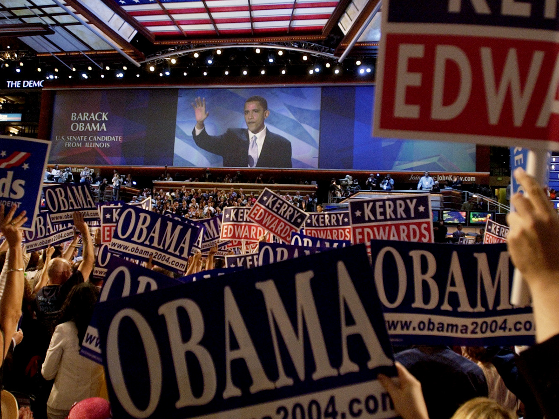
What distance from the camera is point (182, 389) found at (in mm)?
1402

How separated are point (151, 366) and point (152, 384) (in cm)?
5

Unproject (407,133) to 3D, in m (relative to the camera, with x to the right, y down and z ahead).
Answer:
(0.33, -0.19, 1.26)

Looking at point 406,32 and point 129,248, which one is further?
point 129,248

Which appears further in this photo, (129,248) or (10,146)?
(129,248)

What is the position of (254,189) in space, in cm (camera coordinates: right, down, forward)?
(-120, -96, 2350)

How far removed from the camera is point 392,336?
2.49 metres

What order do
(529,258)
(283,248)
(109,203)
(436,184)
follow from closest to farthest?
(529,258)
(283,248)
(109,203)
(436,184)

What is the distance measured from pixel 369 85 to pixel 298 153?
5116 millimetres

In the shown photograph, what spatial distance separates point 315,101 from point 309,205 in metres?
8.42

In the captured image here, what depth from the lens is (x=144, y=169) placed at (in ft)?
90.2

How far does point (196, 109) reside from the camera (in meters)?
27.4

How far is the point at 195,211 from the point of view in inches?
759

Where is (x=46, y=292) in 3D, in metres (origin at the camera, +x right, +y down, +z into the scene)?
(-1.86, 0.66, 3.90)

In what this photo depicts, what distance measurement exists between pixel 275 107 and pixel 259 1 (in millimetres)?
7591

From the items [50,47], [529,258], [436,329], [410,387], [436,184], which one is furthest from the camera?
[50,47]

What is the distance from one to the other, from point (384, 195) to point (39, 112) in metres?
27.8

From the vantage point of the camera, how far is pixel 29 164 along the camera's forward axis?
9.40ft

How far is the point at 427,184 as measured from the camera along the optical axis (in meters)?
20.4

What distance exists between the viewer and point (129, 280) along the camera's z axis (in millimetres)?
2492

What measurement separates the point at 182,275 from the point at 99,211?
2219 mm

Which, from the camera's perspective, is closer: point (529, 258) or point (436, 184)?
point (529, 258)

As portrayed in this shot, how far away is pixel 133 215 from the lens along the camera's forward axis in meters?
4.34
